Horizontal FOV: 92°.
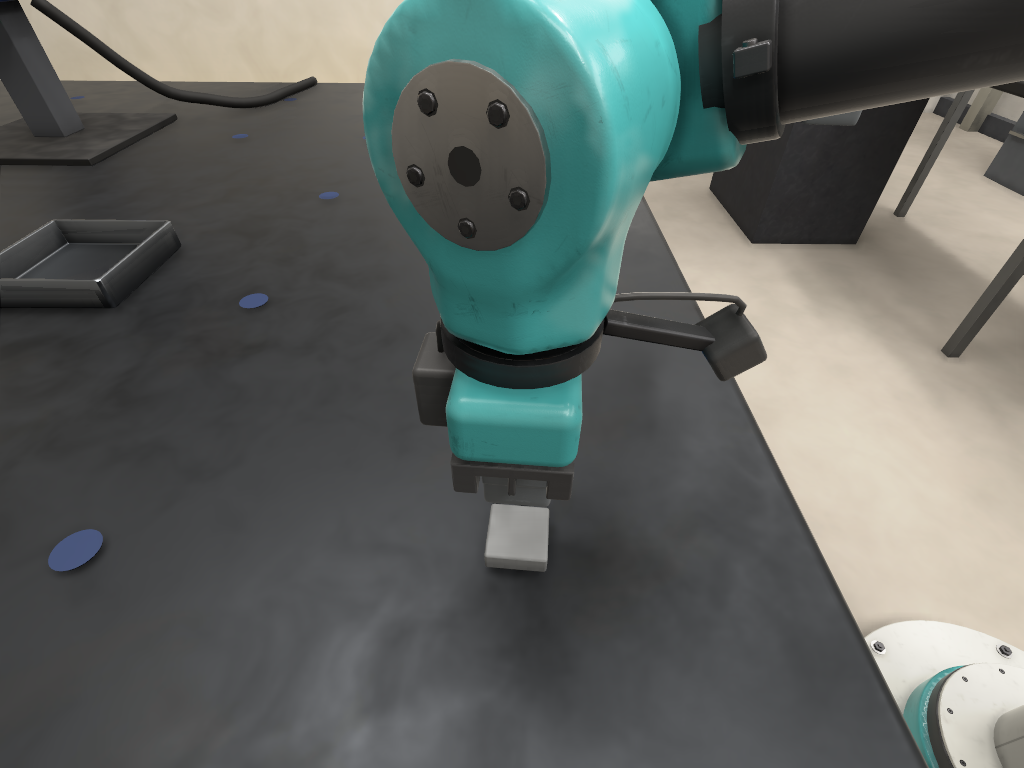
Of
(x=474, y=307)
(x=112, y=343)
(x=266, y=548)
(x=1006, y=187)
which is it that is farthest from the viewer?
(x=1006, y=187)

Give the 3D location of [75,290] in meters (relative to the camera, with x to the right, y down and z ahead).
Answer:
(-0.460, -0.099, 0.524)

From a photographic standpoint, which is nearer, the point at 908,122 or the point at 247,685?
the point at 247,685

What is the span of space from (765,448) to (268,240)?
0.639 m

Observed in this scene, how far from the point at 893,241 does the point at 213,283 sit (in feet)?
9.548

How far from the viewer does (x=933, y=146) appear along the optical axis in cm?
239.5

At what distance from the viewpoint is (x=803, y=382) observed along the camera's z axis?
1.637m

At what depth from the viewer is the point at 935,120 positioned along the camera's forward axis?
4.027 m

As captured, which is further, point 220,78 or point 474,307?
point 220,78

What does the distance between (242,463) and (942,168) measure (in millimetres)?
4319

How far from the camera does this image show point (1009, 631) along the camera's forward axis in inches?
41.39

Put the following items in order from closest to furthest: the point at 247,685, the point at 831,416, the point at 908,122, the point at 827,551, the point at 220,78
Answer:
the point at 247,685 < the point at 827,551 < the point at 831,416 < the point at 908,122 < the point at 220,78

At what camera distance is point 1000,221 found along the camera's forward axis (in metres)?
2.587

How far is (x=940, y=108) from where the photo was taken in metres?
4.126

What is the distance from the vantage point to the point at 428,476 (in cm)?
37.6

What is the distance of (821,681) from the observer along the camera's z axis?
0.274 meters

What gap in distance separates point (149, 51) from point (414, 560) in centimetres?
532.4

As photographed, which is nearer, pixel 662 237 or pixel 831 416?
pixel 662 237

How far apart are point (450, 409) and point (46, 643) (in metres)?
0.297

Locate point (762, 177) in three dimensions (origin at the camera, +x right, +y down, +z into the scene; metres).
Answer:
(1.147, -0.946, 2.279)

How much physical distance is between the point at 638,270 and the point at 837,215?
87.91 inches

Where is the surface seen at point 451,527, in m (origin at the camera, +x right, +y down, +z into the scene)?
(-0.042, 0.099, 0.344)

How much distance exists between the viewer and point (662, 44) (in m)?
0.151
